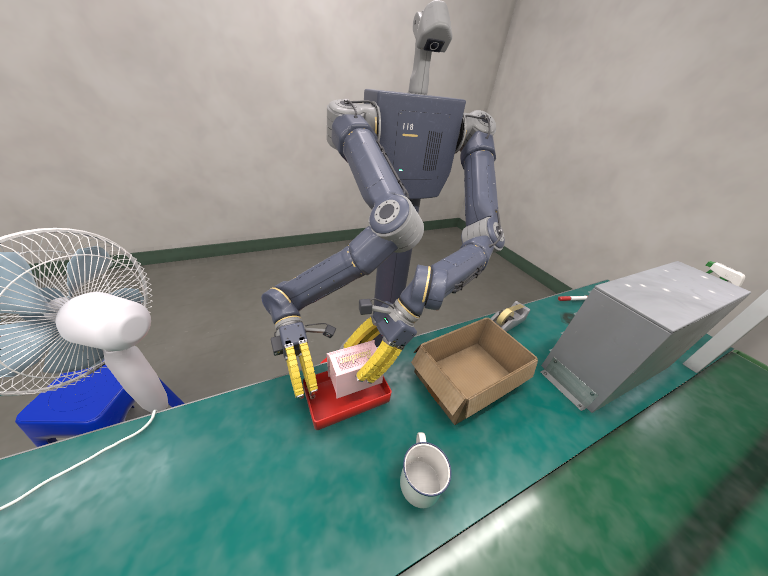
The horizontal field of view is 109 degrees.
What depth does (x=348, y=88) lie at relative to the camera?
2204 mm

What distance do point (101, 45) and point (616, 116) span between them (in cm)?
325.3

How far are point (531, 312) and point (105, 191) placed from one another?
9.174 ft

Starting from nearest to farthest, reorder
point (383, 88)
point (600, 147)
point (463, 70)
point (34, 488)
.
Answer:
point (34, 488) → point (600, 147) → point (383, 88) → point (463, 70)

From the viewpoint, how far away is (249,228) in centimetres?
249.7

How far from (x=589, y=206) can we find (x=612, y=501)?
223.1 cm

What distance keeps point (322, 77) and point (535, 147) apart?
1889 mm

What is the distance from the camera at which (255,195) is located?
2362 mm

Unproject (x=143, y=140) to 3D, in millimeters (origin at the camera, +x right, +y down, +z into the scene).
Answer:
(-1646, -1009, 1874)

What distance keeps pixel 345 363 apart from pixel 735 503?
0.868 meters

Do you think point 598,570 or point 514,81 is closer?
point 598,570

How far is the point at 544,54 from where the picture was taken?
7.326 feet

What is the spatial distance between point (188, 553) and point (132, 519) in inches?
4.81

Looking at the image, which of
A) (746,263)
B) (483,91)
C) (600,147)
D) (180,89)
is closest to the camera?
(746,263)

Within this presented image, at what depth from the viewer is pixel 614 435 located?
2.194 feet

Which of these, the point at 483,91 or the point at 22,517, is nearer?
the point at 22,517

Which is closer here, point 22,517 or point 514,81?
point 22,517

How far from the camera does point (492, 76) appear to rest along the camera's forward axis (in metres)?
2.646

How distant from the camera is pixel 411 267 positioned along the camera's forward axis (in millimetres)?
2651

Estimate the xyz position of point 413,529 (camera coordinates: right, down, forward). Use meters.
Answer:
(0.053, 0.433, 0.490)

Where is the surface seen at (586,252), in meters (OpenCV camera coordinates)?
(1.645, -0.288, 2.224)

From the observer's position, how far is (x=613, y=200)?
1.994 metres

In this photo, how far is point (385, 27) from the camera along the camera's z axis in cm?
208.1
